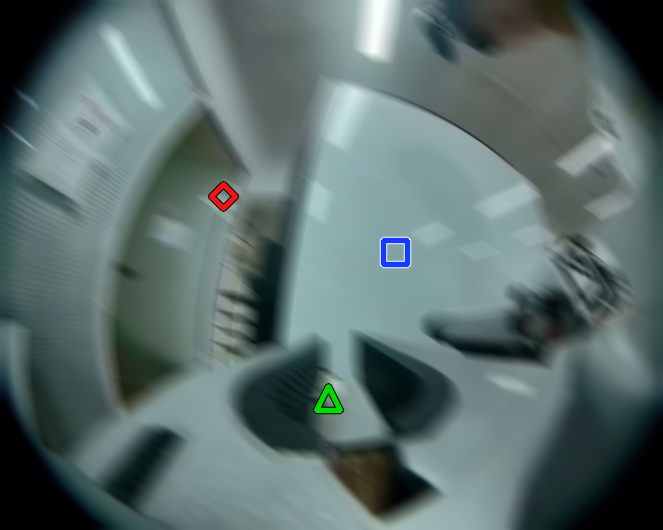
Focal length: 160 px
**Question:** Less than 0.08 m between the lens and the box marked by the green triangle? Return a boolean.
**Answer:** False

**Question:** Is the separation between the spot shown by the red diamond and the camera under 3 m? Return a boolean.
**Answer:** True

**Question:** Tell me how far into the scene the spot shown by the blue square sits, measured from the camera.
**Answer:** By my estimate, the spot shown by the blue square is 0.235 m from the camera.

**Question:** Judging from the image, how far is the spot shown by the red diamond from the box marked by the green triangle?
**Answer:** In the real scene, the spot shown by the red diamond and the box marked by the green triangle are separated by 1.753 m, point to point.

